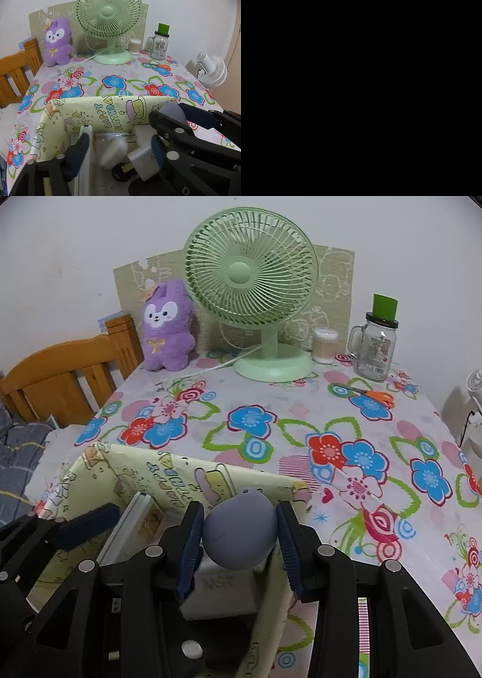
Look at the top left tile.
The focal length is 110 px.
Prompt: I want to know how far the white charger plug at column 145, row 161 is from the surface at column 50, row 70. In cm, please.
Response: 46.8 cm

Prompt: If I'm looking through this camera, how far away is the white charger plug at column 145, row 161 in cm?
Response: 12.4 cm

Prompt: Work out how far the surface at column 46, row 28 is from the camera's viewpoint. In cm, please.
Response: 33.4 cm

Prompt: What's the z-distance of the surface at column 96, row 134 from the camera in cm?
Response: 19.2 cm

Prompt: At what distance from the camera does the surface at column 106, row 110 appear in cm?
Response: 15.6 cm

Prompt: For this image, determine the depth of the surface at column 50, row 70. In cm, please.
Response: 38.8 cm

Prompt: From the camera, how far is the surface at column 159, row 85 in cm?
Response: 34.8 cm

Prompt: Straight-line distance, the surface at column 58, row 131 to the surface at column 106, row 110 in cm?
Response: 8.3 cm

